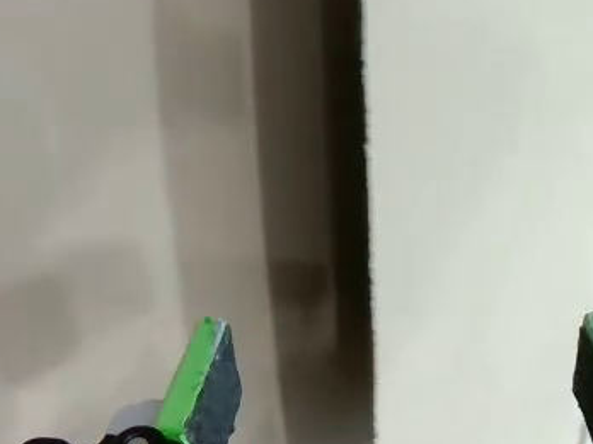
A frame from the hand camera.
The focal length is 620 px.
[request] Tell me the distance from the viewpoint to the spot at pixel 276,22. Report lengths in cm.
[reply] 19 centimetres
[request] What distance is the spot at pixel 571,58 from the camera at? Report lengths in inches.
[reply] 8 inches
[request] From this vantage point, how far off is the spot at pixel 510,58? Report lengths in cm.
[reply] 19 centimetres
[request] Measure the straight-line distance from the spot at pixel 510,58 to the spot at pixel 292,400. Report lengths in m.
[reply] 0.15 metres
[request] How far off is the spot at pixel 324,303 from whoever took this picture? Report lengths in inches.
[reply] 10 inches
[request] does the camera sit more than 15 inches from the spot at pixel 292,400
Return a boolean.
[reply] False
